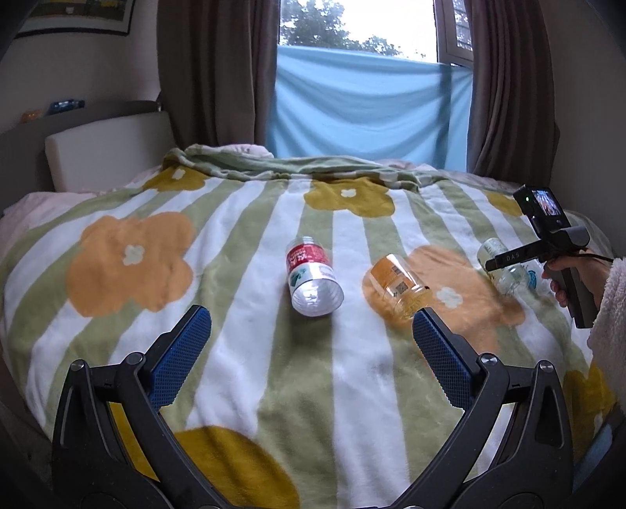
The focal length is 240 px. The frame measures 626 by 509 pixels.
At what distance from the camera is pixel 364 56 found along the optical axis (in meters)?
0.88

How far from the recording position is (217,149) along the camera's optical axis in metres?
0.73

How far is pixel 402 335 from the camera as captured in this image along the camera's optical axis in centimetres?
27.0

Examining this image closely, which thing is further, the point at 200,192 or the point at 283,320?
the point at 200,192

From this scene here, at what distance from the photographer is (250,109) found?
2.923 feet

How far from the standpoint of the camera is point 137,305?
276mm

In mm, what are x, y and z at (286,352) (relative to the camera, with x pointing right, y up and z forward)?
(-29, -121, 255)

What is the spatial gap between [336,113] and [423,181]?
0.59 m

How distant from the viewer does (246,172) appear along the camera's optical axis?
28.88 inches

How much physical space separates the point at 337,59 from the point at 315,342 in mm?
1182

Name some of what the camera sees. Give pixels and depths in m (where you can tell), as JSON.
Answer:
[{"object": "red-labelled bottle", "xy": [310, 274], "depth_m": 0.286}, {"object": "white headboard cushion", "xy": [105, 148]}, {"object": "blanket", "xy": [234, 234], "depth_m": 0.465}, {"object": "blue cloth", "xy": [367, 109], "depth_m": 1.024}, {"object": "orange bottle", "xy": [395, 287], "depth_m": 0.291}]

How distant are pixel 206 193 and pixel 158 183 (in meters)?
0.20

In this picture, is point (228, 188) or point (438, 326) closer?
point (438, 326)

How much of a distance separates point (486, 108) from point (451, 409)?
4.190 feet

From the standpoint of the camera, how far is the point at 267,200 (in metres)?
0.58

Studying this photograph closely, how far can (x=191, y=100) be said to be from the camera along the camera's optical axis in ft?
2.83

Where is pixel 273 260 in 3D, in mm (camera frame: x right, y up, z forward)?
(-65, -26, 407)

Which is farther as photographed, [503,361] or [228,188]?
[228,188]
